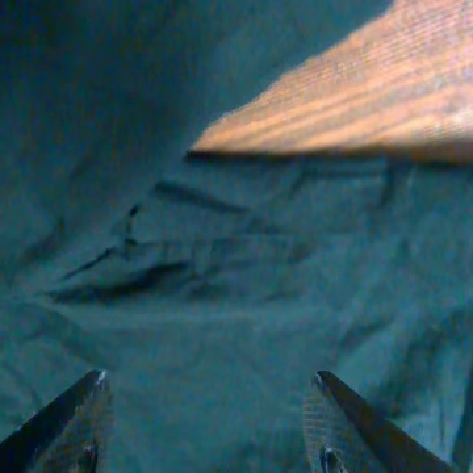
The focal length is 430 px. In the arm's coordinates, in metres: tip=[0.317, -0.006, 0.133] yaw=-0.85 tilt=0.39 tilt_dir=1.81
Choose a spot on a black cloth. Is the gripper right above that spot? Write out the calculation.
Black cloth: at (309, 294)
Where the gripper would land: (301, 239)
Error right in the image ≈ 0.005 m
Error up in the image ≈ -0.030 m
Image right, in the arm's axes = (cos(yaw), sin(yaw)) = (cos(-0.85), sin(-0.85)) = (0.660, -0.751)
Image up, in the arm's axes = (-sin(yaw), cos(yaw)) = (0.751, 0.660)
Move = error right × image right + error up × image up = 0.005 × (0.660, -0.751) + (-0.030) × (0.751, 0.660) = (-0.019, -0.024) m
New position = tip + move = (0.317, -0.006) + (-0.019, -0.024) = (0.298, -0.030) m
Length of the move = √((-0.019)² + (-0.024)²) = 0.031 m
Lined up (within 0.02 m)? 0.031 ≥ 0.02, so no
